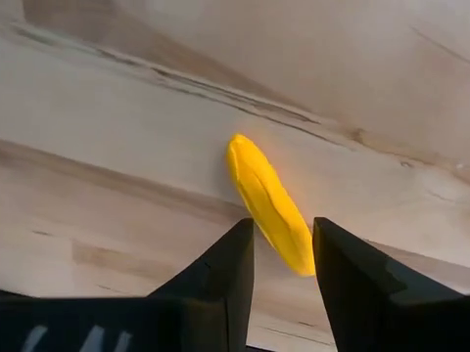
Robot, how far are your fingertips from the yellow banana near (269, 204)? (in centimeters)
1.2
